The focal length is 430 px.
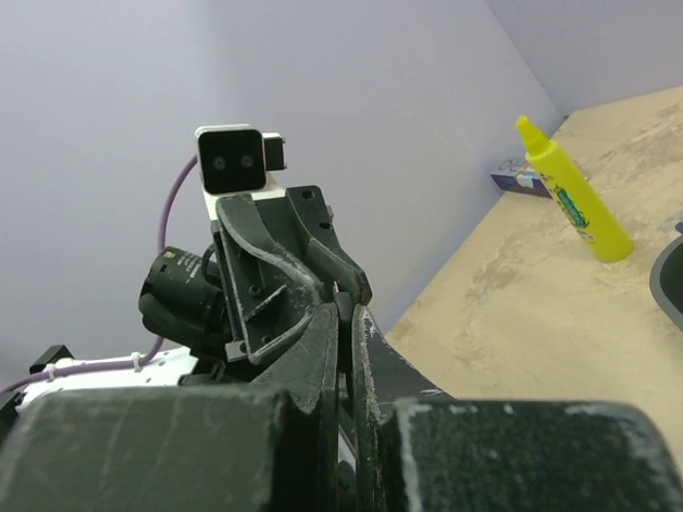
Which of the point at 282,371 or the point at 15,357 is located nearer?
the point at 282,371

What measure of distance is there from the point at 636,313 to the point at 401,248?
1.365 feet

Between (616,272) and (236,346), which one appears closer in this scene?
(236,346)

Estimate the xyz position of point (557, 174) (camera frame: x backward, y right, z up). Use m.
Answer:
(-0.457, 0.234, 0.088)

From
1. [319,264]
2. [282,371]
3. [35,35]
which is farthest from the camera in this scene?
[35,35]

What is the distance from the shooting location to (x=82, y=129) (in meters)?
0.635

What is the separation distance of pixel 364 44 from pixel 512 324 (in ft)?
1.706

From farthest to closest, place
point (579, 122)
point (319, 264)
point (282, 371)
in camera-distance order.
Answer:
point (579, 122) > point (319, 264) > point (282, 371)

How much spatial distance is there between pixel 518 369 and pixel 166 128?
60.4 cm

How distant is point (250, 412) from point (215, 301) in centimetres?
29.7

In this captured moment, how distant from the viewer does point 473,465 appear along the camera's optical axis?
3.0 cm

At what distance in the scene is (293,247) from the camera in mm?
236

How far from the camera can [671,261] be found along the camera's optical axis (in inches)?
14.82

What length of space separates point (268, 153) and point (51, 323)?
1.827 ft

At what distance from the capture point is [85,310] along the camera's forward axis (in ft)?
2.168

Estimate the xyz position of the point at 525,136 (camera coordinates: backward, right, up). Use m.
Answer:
(-0.455, 0.198, 0.128)

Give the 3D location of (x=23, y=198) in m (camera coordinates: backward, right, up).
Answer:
(-0.625, -0.461, 0.083)

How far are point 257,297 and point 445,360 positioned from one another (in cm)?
43.1

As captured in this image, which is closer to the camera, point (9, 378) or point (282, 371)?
point (282, 371)

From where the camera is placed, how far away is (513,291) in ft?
1.957

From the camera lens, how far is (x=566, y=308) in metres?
0.506

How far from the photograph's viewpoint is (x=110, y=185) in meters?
0.653

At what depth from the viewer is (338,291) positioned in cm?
17.9
